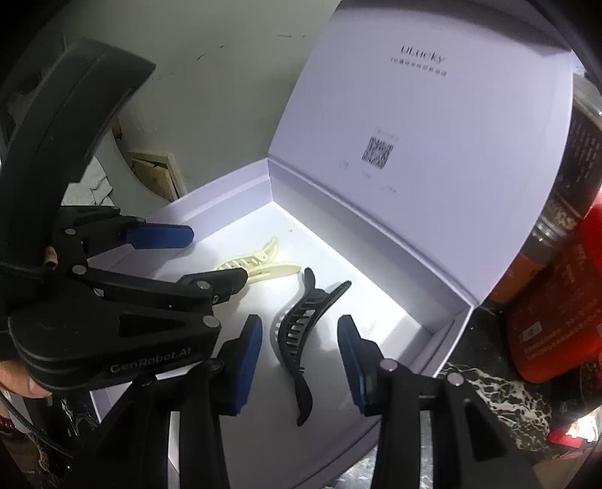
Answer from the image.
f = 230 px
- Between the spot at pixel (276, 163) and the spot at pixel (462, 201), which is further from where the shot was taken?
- The spot at pixel (276, 163).
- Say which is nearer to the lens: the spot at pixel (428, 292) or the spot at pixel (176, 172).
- The spot at pixel (428, 292).
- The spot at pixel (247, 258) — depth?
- Roughly 18.4 centimetres.
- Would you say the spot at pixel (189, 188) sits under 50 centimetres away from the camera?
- No.
